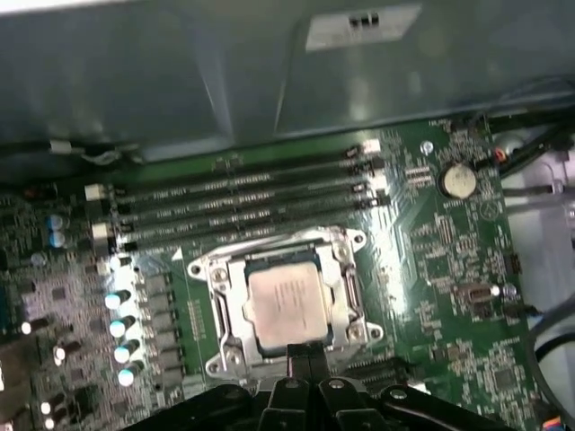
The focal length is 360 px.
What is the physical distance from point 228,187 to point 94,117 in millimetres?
82

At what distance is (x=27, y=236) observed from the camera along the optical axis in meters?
0.19

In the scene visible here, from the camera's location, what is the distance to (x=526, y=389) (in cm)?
21.5

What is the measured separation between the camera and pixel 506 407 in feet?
0.70

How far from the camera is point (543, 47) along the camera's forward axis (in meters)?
0.14

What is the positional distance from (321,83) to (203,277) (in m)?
0.12

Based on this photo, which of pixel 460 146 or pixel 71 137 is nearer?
pixel 71 137

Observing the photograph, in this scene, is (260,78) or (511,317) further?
(511,317)

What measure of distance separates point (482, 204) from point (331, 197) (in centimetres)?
9.5

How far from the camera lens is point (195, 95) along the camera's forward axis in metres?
0.13

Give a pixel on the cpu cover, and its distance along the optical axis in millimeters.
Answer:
[347,289], 200 millimeters

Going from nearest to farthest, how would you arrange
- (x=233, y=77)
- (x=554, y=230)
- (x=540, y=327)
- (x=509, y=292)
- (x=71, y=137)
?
1. (x=233, y=77)
2. (x=71, y=137)
3. (x=540, y=327)
4. (x=509, y=292)
5. (x=554, y=230)

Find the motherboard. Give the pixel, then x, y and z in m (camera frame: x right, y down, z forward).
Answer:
(448,260), at (0.098, 0.025, 0.213)

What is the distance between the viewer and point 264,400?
0.329 ft

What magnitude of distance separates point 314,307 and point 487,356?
113mm

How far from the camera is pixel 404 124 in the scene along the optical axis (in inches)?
8.41

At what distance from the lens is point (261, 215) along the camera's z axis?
0.663ft

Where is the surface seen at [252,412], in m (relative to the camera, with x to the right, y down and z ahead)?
(-0.009, 0.054, 0.098)

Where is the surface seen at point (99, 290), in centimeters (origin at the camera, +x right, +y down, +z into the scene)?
(-10.2, 3.9, 19.4)
